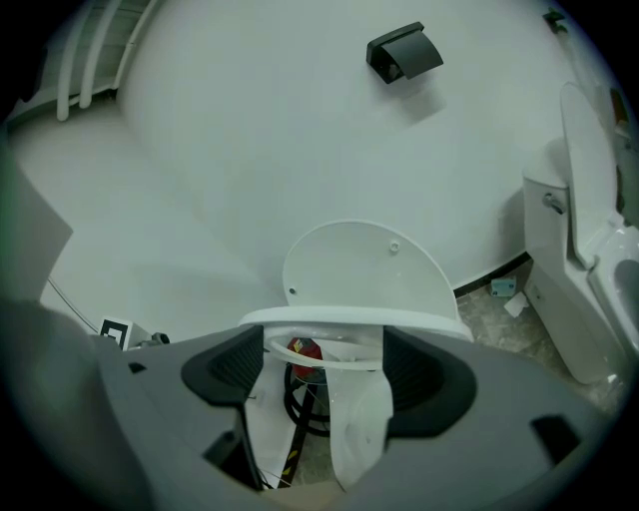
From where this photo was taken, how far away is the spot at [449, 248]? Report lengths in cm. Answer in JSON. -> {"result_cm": 51.1}
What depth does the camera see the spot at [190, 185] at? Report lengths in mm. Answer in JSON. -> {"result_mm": 611}
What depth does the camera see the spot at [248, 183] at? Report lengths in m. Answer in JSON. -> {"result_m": 0.551}
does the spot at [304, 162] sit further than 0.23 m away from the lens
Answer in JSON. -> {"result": true}
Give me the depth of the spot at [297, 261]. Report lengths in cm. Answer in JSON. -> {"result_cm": 31.5}
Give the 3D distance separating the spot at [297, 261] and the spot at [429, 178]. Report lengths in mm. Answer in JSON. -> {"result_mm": 496}
